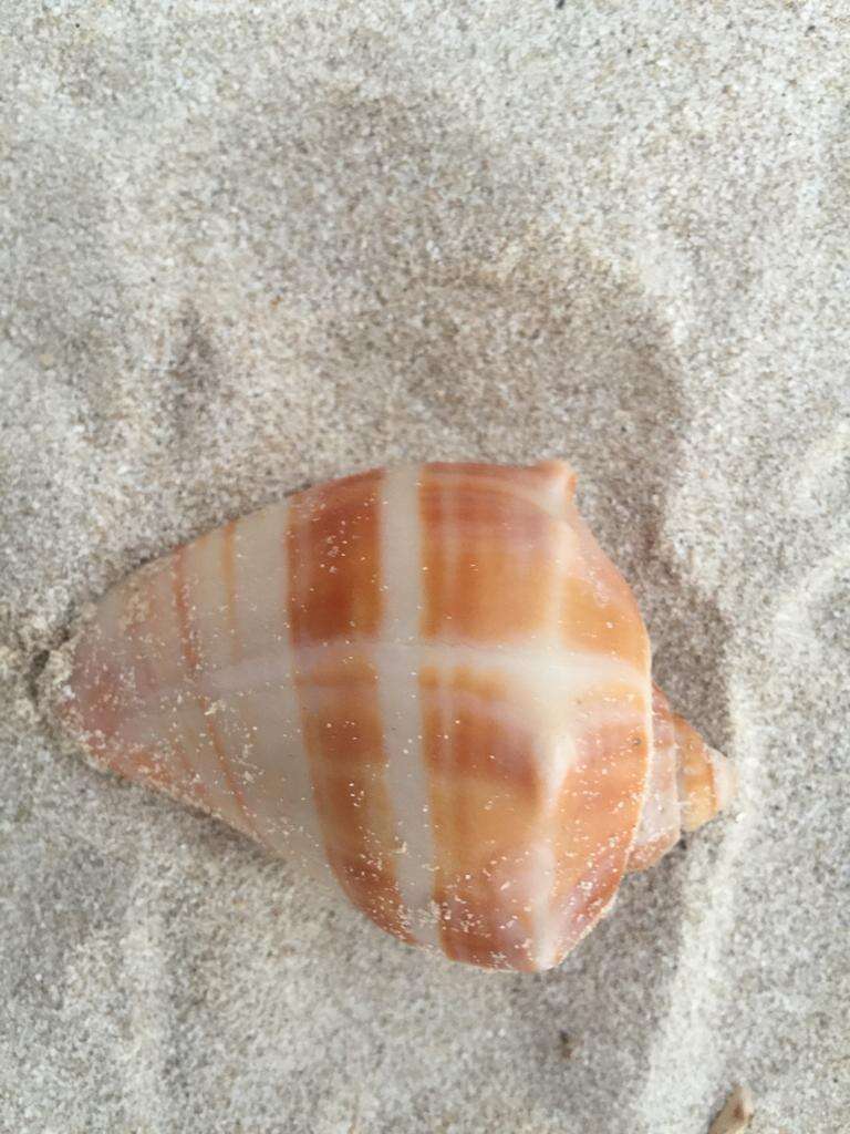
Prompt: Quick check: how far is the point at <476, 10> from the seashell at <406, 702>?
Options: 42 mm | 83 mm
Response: 83 mm

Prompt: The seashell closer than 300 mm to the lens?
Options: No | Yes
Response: Yes

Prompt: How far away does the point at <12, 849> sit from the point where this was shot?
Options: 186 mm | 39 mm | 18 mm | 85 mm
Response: 186 mm

